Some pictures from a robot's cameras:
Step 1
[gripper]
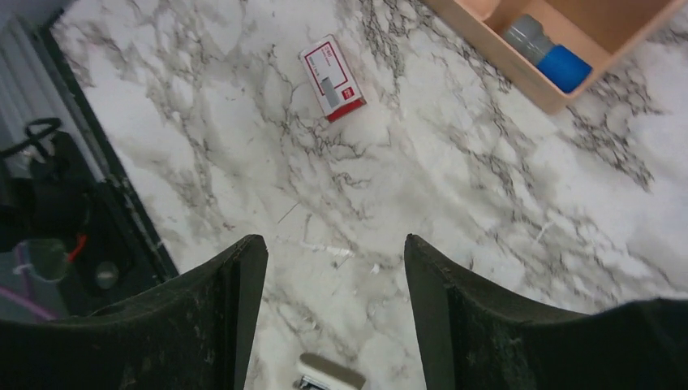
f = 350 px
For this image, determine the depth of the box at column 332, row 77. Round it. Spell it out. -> Thirty-one centimetres.
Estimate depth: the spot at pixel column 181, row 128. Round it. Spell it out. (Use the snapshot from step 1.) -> Thirty-eight centimetres.
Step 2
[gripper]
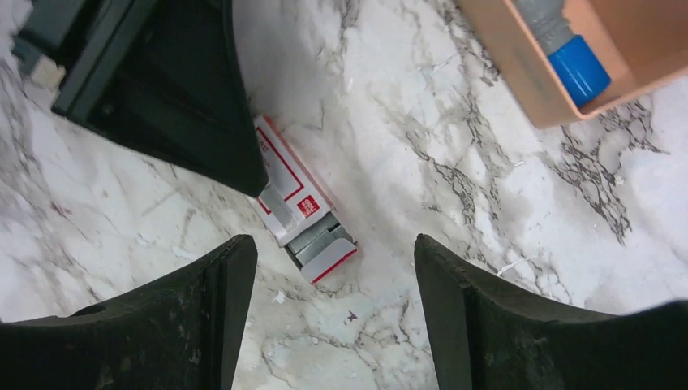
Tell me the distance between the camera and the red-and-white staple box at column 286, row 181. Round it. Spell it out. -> Twenty centimetres.
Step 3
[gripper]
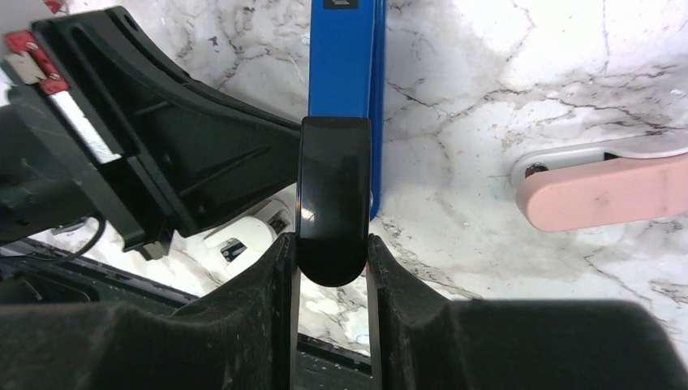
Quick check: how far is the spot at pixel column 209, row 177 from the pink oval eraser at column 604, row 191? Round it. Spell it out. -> Seventeen centimetres.
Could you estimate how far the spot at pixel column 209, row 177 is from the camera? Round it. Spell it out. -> Seventeen centimetres.
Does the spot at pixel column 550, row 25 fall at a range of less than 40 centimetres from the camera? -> Yes.
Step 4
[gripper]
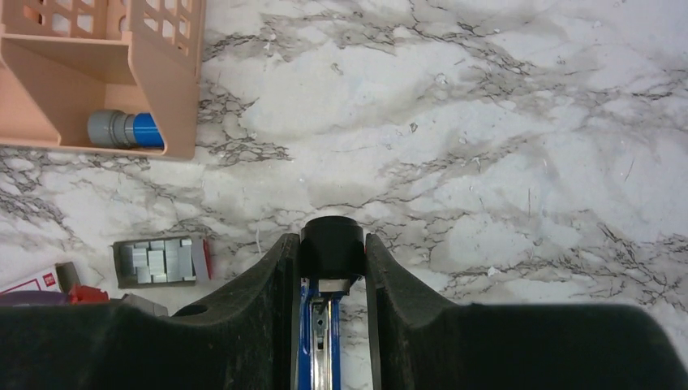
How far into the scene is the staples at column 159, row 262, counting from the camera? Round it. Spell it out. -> Twenty-nine centimetres.
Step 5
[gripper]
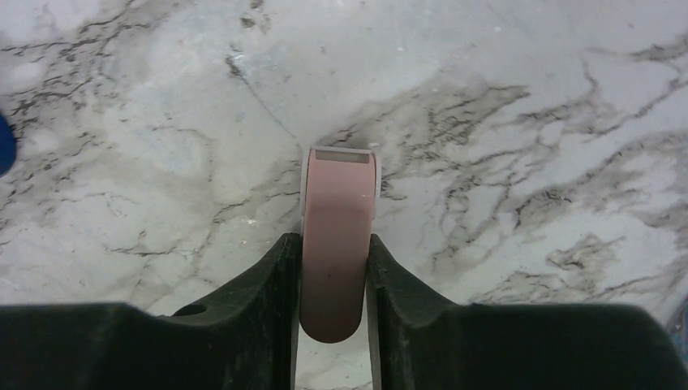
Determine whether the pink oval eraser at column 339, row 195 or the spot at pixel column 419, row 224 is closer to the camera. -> The pink oval eraser at column 339, row 195.
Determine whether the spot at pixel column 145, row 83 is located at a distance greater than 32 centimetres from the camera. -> No.
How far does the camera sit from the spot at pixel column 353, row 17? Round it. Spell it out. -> Twelve centimetres.
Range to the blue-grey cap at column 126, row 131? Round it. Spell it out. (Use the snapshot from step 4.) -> Twenty-seven centimetres.
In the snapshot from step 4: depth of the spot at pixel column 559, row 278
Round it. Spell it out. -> Twenty-eight centimetres.
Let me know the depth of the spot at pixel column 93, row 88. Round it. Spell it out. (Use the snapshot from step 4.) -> Twenty-eight centimetres.
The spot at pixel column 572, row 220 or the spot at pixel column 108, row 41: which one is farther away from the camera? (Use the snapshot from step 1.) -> The spot at pixel column 108, row 41.
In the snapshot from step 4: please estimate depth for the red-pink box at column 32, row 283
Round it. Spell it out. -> Twenty-nine centimetres.
